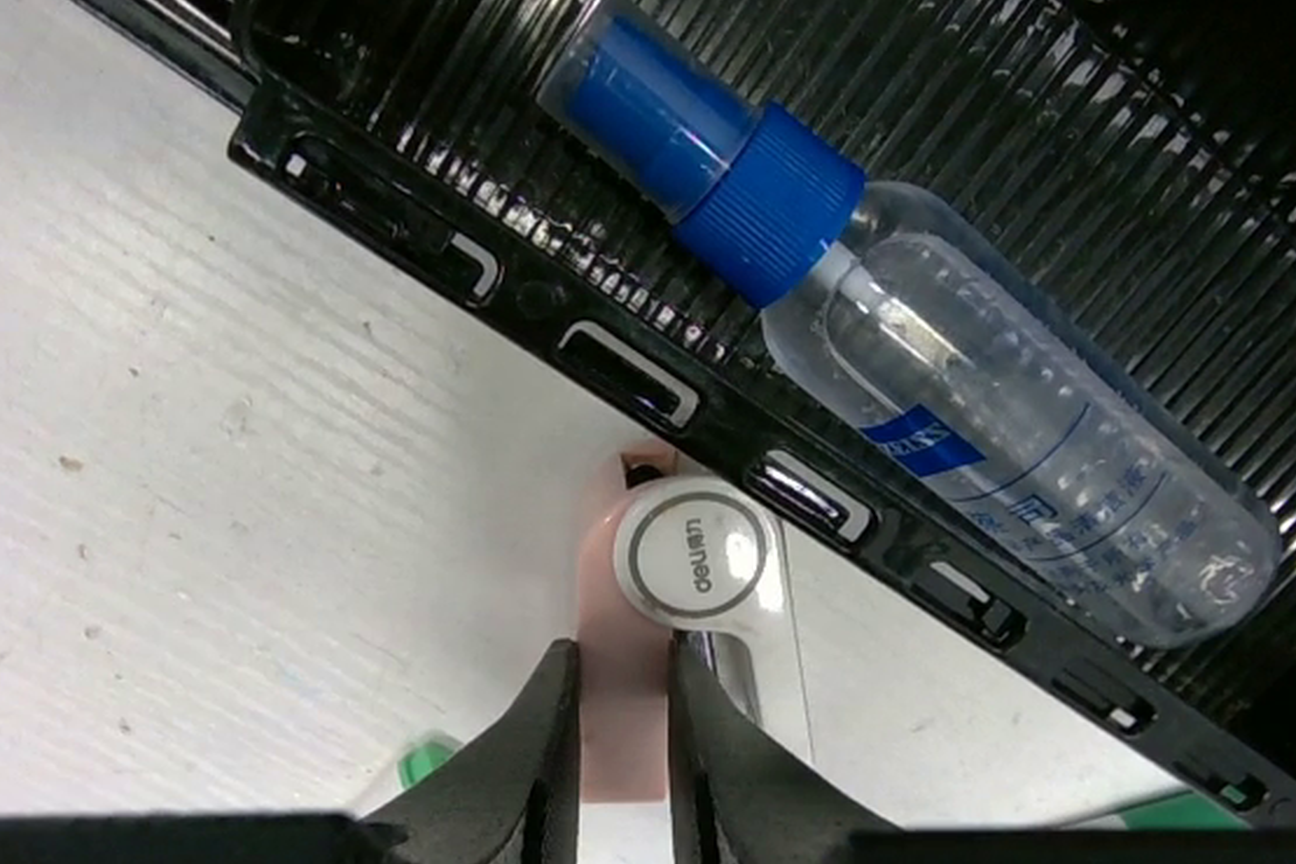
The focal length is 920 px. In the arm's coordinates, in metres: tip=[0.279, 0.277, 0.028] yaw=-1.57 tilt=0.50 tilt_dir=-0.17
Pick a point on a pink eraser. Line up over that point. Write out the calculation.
Pink eraser: at (622, 636)
Spot straight below the gripper: (626, 643)
Error right in the image ≈ -0.001 m
Error up in the image ≈ 0.005 m
Image right, in the arm's axes = (cos(yaw), sin(yaw)) = (cos(-1.57), sin(-1.57)) = (0.001, -1.000)
Image up, in the arm's axes = (-sin(yaw), cos(yaw)) = (1.000, 0.001)
Move = error right · image right + error up · image up = -0.001 · (0.001, -1.000) + 0.005 · (1.000, 0.001) = (0.005, 0.001) m
Target = tip + move = (0.279, 0.277) + (0.005, 0.001) = (0.284, 0.278) m
Length of the move = √(0.005² + 0.001²) = 0.005 m
Already lined up (within 0.02 m)? 0.005 < 0.02, so yes
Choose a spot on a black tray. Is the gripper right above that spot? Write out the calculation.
Black tray: at (409, 218)
Spot straight below the gripper: (626, 643)
Error right in the image ≈ -0.024 m
Error up in the image ≈ 0.068 m
Image right, in the arm's axes = (cos(yaw), sin(yaw)) = (cos(-1.57), sin(-1.57)) = (0.001, -1.000)
Image up, in the arm's axes = (-sin(yaw), cos(yaw)) = (1.000, 0.001)
Move = error right · image right + error up · image up = -0.024 · (0.001, -1.000) + 0.068 · (1.000, 0.001) = (0.068, 0.024) m
Target = tip + move = (0.279, 0.277) + (0.068, 0.024) = (0.347, 0.301) m
Length of the move = √(0.068² + 0.024²) = 0.072 m
Lined up (within 0.02 m)? 0.072 ≥ 0.02, so no
